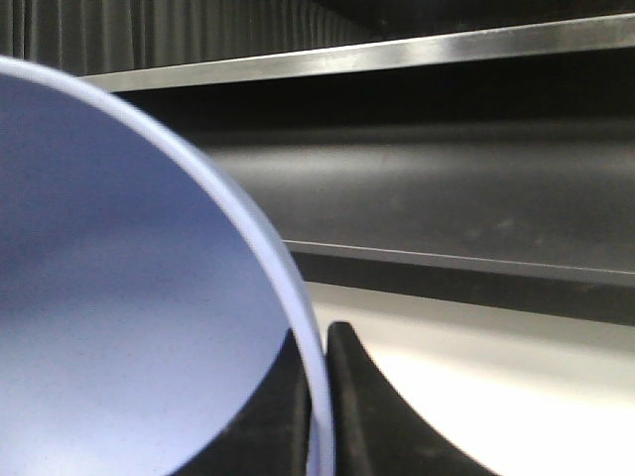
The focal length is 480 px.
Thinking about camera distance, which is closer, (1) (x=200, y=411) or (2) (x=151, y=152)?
(2) (x=151, y=152)

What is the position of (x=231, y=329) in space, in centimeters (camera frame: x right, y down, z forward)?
(-2.5, 2.9, 13.8)

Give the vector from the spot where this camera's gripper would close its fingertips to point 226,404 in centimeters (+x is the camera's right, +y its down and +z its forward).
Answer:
(-2.8, 1.9, 2.4)

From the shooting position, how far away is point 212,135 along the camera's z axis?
1.209ft

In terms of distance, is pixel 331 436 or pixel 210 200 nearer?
pixel 331 436

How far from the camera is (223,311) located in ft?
0.452

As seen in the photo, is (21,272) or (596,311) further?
(596,311)

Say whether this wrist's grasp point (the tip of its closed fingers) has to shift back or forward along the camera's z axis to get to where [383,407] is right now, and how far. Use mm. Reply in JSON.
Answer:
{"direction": "back", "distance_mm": 40}

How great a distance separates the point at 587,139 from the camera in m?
0.258

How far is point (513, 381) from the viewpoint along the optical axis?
0.991 ft

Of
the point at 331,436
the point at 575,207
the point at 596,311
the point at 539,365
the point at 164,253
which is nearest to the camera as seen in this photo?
the point at 331,436

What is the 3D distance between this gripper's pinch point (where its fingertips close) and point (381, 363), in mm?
236

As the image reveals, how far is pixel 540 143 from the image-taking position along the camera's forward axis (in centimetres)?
26.8

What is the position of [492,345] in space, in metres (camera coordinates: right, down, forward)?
(0.108, 0.074, 0.308)

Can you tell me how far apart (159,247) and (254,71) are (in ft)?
0.598

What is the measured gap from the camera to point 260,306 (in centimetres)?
13.3

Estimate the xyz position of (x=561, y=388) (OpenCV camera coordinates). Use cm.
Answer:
(14.2, 9.5, 29.0)

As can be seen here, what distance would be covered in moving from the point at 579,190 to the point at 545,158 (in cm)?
2.5

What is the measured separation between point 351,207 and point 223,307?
0.570ft

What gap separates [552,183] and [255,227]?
21.8cm

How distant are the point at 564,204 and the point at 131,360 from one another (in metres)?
0.220

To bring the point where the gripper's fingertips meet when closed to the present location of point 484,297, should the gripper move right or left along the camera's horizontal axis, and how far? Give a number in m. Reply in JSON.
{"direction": "right", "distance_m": 0.084}

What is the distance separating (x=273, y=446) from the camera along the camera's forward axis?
67 mm

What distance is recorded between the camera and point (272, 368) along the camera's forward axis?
0.092m

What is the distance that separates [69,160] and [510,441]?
292mm

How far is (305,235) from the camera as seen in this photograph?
0.303 meters

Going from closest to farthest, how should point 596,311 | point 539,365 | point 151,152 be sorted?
1. point 151,152
2. point 596,311
3. point 539,365
